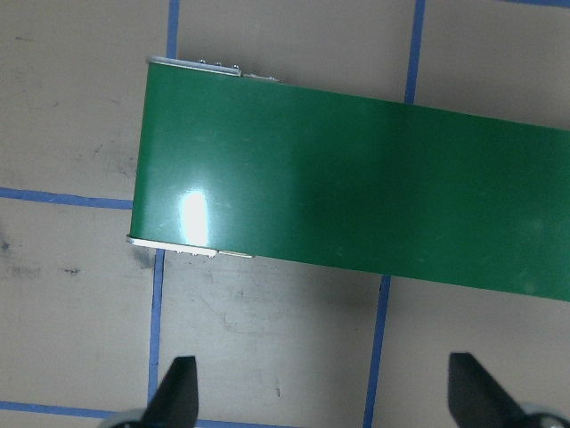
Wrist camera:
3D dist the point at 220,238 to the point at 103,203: 15.4 cm.
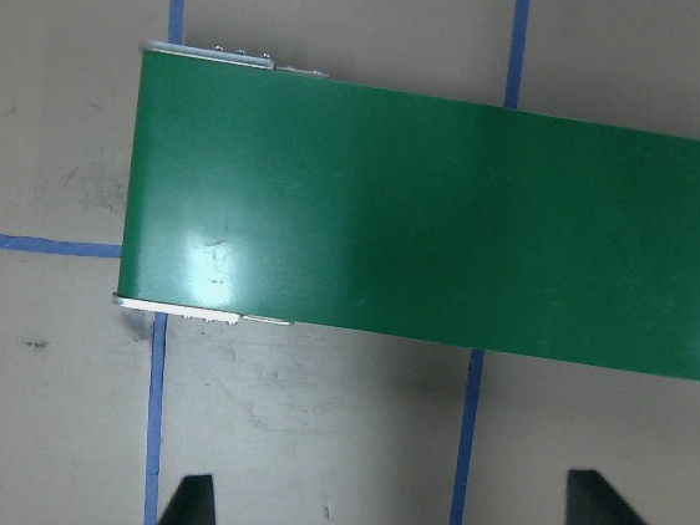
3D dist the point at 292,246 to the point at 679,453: 35.3 cm.
